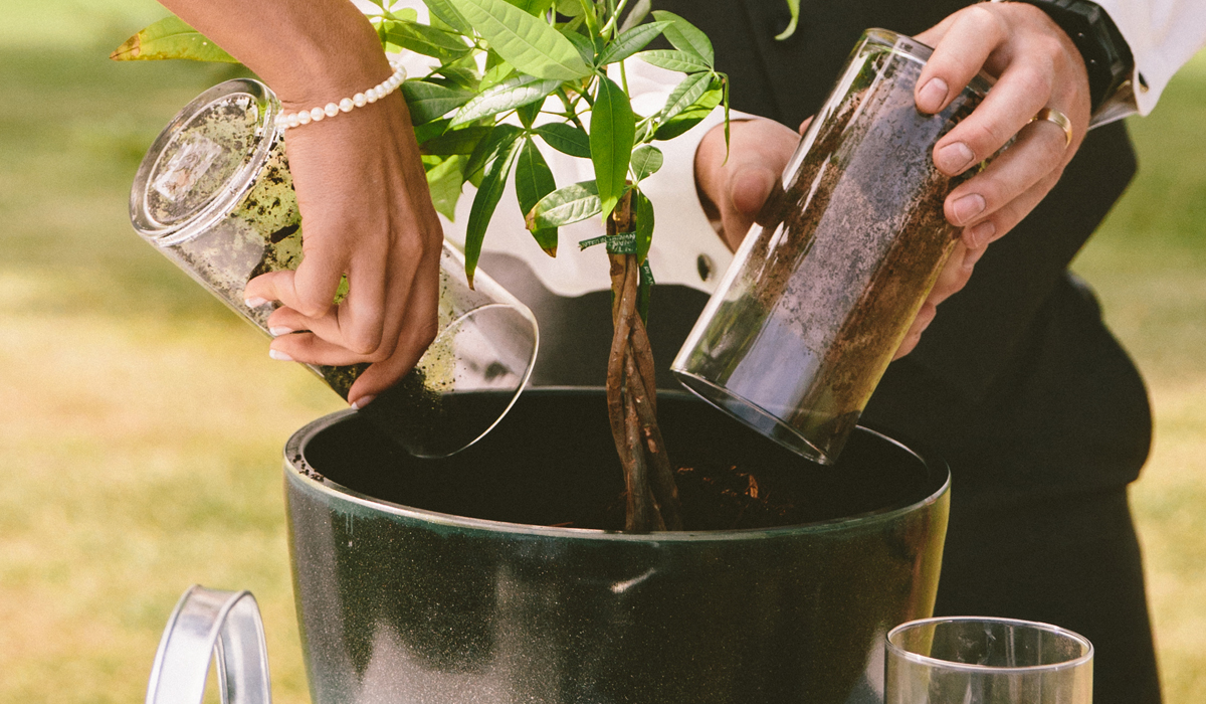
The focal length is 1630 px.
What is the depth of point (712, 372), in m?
0.735
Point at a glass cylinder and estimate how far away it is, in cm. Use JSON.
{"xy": [834, 257], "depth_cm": 71.8}
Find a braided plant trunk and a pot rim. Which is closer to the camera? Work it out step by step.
Braided plant trunk: pixel (635, 398), depth ≈ 76.8 cm
Pot rim: pixel (563, 531), depth ≈ 65.3 cm
Comparison: 65.3 < 76.8
Closer: pot rim
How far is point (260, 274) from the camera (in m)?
0.762
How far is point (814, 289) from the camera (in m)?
0.719
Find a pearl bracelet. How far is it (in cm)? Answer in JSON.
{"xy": [346, 102], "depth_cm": 71.5}
